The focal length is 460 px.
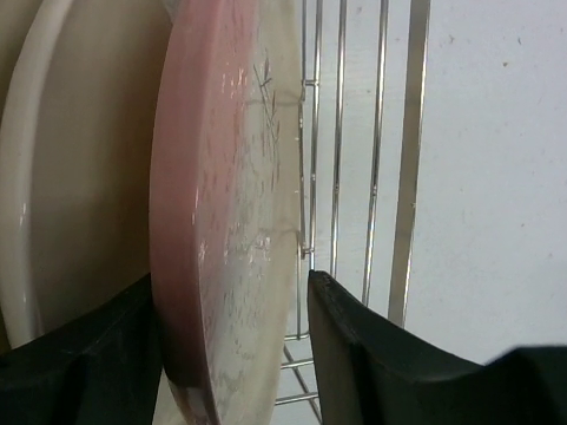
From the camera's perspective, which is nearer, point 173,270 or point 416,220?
point 173,270

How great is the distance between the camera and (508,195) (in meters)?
0.380

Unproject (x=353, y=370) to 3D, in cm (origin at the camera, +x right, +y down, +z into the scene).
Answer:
(1.2, 2.7, 8.0)

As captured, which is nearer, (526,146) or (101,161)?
(101,161)

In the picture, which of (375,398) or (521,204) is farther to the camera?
(521,204)

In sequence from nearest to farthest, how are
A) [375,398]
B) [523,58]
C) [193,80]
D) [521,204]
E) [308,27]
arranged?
1. [375,398]
2. [193,80]
3. [308,27]
4. [523,58]
5. [521,204]

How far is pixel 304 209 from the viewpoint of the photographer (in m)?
0.326

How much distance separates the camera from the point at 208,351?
119mm

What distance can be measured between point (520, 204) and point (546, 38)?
0.127 m

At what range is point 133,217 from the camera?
0.137 metres

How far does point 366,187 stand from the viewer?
0.339m

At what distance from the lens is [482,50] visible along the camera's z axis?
34.3cm

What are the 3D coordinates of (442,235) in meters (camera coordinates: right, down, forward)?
(0.125, 0.018, 0.369)

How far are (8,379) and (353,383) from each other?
54 millimetres

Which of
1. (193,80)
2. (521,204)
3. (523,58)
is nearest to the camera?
(193,80)

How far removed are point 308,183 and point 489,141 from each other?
0.150 m

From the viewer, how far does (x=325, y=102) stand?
315 mm

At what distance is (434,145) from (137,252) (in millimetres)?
267

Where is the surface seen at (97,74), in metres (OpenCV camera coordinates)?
(-0.050, -0.037, 0.122)

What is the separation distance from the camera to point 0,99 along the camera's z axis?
0.341 feet

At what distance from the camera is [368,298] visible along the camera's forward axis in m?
0.360

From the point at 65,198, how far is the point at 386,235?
0.911 ft

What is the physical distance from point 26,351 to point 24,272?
0.075 feet
